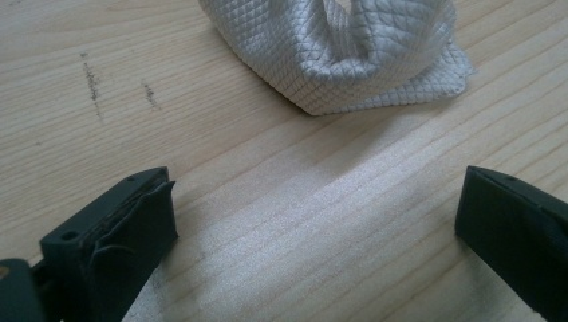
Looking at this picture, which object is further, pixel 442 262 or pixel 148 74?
pixel 148 74

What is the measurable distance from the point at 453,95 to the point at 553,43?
0.227 ft

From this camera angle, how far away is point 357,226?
9.8 cm

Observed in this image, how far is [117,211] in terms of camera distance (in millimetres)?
64

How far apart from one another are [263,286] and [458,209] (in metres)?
0.065

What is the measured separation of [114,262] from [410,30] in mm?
90

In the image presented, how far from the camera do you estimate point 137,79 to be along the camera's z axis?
127 millimetres

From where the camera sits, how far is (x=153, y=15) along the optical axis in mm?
145

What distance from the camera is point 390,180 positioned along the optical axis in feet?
0.344

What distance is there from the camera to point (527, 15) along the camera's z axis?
0.142m

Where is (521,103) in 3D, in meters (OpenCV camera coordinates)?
(0.098, -0.024, 0.119)

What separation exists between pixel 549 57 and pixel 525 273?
0.116m

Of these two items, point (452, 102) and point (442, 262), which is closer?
point (442, 262)

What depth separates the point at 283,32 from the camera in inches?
3.71

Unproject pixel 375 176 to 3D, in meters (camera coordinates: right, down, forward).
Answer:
(0.033, 0.005, 0.106)

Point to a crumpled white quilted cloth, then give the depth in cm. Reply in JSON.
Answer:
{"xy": [348, 55], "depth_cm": 8.3}

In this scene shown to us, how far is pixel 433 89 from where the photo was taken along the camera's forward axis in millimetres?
113

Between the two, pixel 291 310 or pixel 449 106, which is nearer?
pixel 291 310
